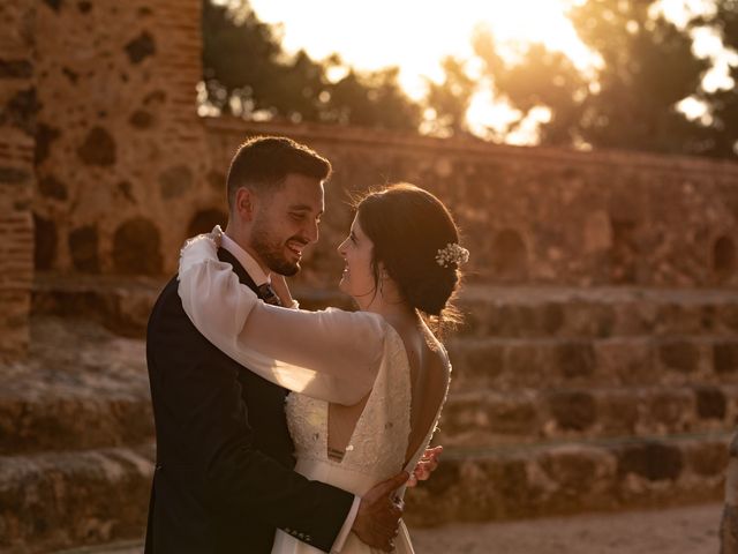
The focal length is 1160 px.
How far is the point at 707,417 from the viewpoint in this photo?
31.5 ft

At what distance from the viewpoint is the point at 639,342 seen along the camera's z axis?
33.1 ft

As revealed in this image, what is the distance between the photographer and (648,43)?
29.0 m

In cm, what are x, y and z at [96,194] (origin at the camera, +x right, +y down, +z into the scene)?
(-242, -73, 1027)

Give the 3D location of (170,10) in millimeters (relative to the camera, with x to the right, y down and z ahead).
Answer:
(-1790, -2392, 10430)

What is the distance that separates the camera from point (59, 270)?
10.1 m

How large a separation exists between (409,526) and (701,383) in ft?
12.3

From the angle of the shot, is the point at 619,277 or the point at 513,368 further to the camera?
the point at 619,277

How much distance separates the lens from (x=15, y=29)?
749cm

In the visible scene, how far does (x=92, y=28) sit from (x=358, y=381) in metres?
8.21

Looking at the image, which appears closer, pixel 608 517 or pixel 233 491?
pixel 233 491

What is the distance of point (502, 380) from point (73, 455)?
3.91m

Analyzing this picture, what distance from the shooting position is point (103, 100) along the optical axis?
10.3m

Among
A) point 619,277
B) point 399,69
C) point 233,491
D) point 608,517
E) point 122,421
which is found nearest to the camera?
point 233,491

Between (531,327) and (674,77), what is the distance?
2006cm

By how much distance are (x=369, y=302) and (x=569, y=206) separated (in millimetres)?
11027

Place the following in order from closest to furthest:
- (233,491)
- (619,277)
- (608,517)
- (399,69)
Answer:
(233,491) < (608,517) < (619,277) < (399,69)

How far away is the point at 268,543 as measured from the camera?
2.93 m

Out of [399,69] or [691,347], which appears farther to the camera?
[399,69]

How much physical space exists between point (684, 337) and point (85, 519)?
6.42 metres

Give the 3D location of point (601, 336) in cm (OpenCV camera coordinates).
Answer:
(216, 55, 1077)

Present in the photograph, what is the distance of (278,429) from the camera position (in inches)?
115

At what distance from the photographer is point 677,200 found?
14719mm
